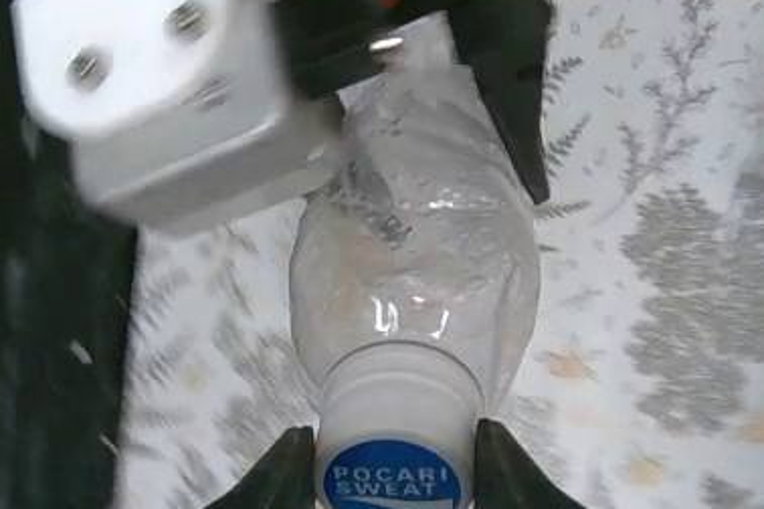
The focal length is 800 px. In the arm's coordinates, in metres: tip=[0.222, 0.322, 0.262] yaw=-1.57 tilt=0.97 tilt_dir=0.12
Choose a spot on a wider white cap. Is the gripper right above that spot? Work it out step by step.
Wider white cap: pixel (401, 411)
Spot straight below the gripper: (488, 420)
Error right in the picture ≈ 0.003 m
Error up in the picture ≈ 0.006 m
Picture right, in the arm's axes = (cos(yaw), sin(yaw)) = (cos(-1.57), sin(-1.57)) = (0.001, -1.000)
Picture up, in the arm's axes = (-sin(yaw), cos(yaw)) = (1.000, 0.001)
Move = error right · picture right + error up · picture up = 0.003 · (0.001, -1.000) + 0.006 · (1.000, 0.001) = (0.006, -0.003) m
New position = tip + move = (0.222, 0.322) + (0.006, -0.003) = (0.228, 0.319) m
Length of the move = √(0.006² + (-0.003)²) = 0.007 m
Lined up (within 0.02 m)? 0.007 < 0.02, so yes
